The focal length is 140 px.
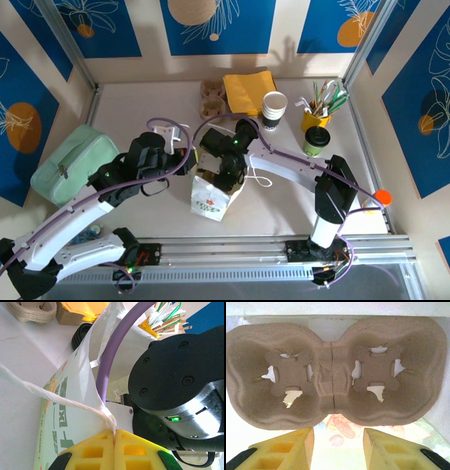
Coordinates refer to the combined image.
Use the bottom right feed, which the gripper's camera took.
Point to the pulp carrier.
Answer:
(331, 372)

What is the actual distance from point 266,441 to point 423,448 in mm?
79

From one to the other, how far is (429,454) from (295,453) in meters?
0.059

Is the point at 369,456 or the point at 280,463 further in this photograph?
the point at 369,456

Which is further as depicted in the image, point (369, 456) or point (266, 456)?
point (369, 456)

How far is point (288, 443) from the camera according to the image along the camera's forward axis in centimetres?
7.2

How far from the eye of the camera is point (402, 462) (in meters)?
0.058

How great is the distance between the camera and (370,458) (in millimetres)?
76

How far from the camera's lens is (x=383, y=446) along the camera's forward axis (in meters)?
0.067

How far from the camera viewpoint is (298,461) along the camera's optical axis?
62 mm

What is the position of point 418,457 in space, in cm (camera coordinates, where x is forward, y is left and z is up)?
(5.8, -3.5, -3.1)

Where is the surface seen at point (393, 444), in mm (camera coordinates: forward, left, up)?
(71, -29, -31)

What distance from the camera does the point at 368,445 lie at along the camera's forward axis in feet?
0.267

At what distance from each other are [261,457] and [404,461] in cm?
6.1

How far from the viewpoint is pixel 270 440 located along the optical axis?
0.073 metres

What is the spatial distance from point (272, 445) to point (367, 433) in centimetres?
5.3

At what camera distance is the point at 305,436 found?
0.256 feet
